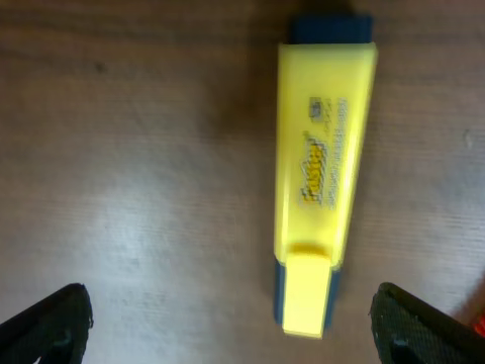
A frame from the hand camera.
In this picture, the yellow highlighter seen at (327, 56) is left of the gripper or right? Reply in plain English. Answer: For the yellow highlighter seen at (327, 56), it's right.
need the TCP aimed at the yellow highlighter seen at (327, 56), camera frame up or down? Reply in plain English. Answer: Go up to aim at the yellow highlighter seen at (327, 56).
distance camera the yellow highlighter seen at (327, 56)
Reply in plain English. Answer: Estimated at 3 inches.
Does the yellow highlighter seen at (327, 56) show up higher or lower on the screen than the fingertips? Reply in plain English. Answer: In the photo, the yellow highlighter seen at (327, 56) appears higher than the fingertips.
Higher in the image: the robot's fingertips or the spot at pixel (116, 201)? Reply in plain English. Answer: In the image, the spot at pixel (116, 201) appears higher than the robot's fingertips.
